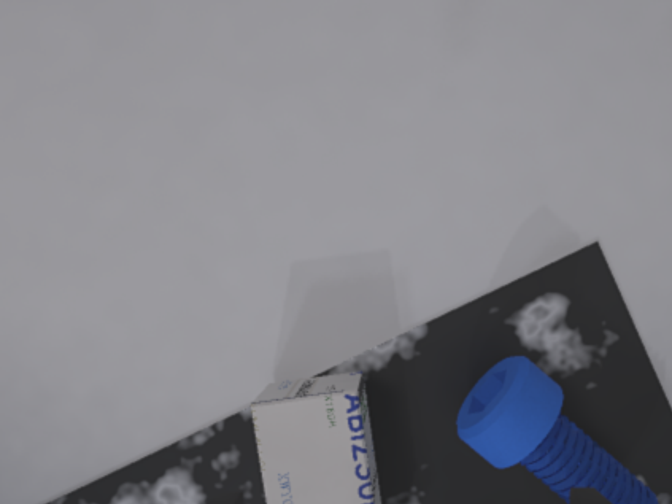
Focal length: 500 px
fingertip-to-box at (323, 496) distance: 2.3 in
the bolt at (561, 449) fingertip range: 2.6 in
point (628, 121) ahead of fingertips along the gripper's pointing direction: 3.3 in
fingertips to point (315, 430) along approach axis: 1.9 in
